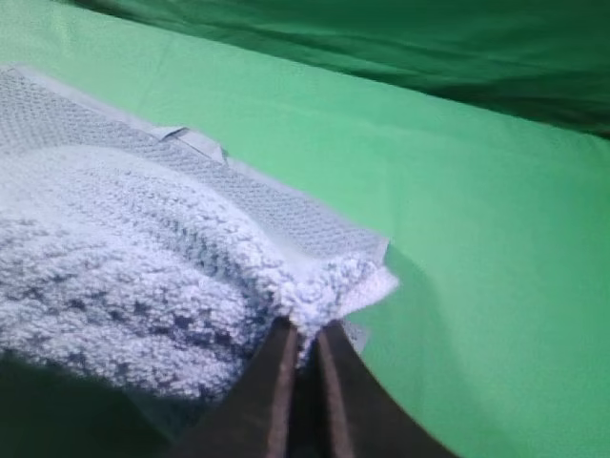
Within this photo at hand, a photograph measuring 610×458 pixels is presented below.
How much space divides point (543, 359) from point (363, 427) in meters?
0.366

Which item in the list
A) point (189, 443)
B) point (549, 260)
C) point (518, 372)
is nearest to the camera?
point (189, 443)

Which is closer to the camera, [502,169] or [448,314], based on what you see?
[448,314]

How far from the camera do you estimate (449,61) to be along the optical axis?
0.470 metres

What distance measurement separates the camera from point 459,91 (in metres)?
0.495

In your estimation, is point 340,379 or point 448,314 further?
point 448,314

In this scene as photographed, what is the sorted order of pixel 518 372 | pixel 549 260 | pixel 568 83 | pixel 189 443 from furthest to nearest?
pixel 568 83
pixel 549 260
pixel 518 372
pixel 189 443

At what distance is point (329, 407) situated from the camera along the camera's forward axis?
80 mm

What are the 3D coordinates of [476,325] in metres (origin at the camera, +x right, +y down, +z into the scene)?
(0.140, 0.089, 0.387)

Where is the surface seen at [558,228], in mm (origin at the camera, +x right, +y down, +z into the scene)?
(227, 10, 426)

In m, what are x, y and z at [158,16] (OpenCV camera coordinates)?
(-0.160, -0.218, 0.516)

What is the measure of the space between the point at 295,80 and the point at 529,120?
24.0cm

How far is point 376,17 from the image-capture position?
0.446 m

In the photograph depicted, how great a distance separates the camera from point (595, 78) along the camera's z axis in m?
0.442

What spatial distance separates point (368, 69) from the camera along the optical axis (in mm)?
498

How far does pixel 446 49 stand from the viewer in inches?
17.99

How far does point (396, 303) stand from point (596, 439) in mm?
177

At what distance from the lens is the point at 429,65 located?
48.2 centimetres

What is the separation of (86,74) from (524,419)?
498 millimetres

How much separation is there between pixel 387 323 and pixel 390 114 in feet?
0.680

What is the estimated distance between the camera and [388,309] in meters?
0.390

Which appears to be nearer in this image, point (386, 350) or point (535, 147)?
point (386, 350)

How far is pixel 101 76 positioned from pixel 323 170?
242 mm
